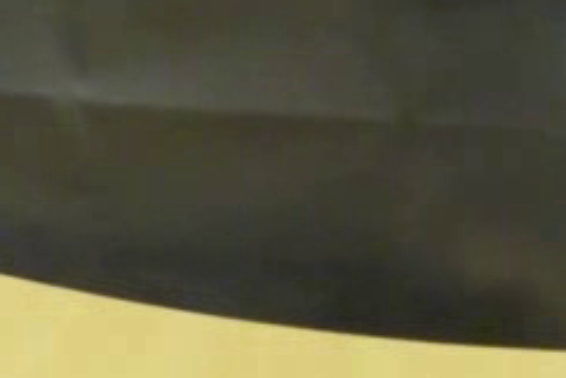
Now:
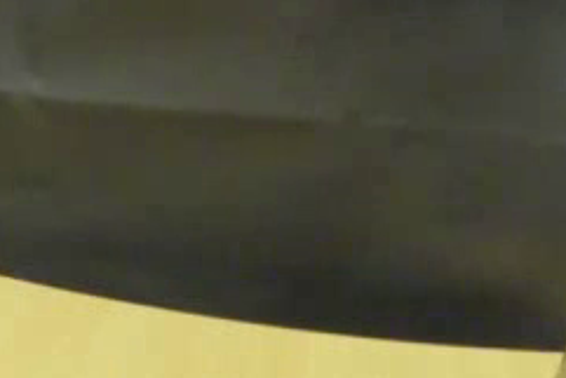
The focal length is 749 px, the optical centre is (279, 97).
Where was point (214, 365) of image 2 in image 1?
[268, 372]
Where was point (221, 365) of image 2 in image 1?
[275, 372]
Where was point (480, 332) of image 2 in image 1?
[544, 334]
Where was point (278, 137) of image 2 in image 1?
[332, 138]
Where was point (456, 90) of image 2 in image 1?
[514, 86]
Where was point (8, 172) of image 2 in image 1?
[55, 179]
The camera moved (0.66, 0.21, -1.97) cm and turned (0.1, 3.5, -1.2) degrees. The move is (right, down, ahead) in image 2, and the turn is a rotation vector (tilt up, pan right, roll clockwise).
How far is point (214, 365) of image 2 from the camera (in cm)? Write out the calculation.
Match in image 1: (268, 372)
Lens distortion: too large to triangulate
Depth by eye ≈ 61.8 cm
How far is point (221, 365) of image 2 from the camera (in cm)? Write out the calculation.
Match in image 1: (275, 372)
Lens distortion: too large to triangulate
Depth by eye ≈ 61.9 cm
